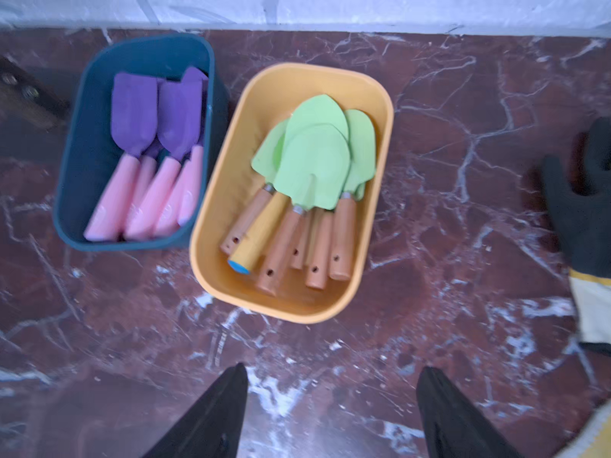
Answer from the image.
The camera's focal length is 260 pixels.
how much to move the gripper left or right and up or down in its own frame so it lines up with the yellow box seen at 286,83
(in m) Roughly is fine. left 0.05 / up 0.10
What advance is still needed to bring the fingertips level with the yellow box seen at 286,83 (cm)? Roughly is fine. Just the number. 28
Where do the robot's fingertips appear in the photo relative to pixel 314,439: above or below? above
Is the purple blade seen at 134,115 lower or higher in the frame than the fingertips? higher
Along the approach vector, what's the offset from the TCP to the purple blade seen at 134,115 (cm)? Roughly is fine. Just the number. 30
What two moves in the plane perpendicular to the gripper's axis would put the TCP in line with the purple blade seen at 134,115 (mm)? left 259 / up 63
